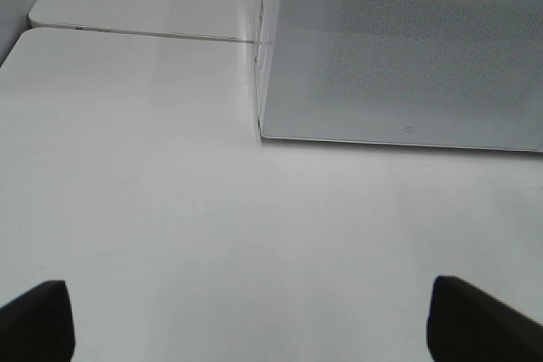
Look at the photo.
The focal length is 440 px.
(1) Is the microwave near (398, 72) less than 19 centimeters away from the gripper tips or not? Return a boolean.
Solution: false
